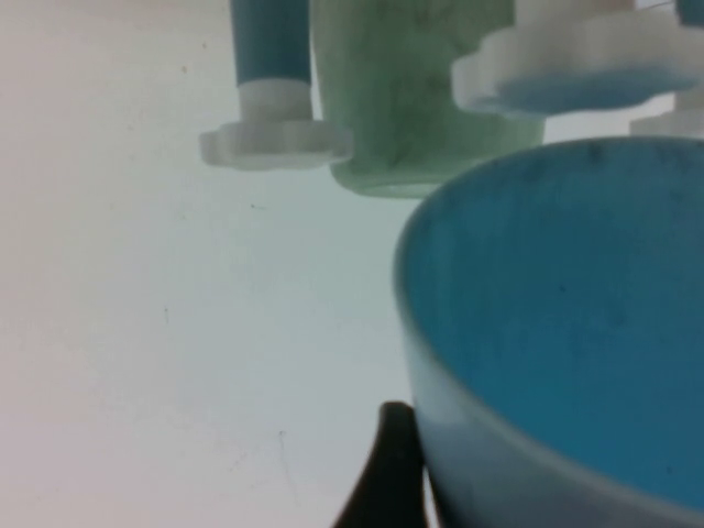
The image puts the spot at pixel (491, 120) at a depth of one hundred sixty-one millimetres.
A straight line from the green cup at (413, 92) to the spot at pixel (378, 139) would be fourteen millimetres long.
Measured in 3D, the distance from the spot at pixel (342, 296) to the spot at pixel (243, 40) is one hundred seventy millimetres.
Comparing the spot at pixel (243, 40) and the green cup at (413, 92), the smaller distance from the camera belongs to the spot at pixel (243, 40).
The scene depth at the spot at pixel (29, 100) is two hundred forty-one millimetres.
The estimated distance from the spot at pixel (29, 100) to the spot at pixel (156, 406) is one hundred twenty-six millimetres.
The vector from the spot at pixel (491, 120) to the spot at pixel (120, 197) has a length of one hundred fifty-three millimetres.
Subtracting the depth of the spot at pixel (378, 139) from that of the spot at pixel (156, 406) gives one hundred eight millimetres.
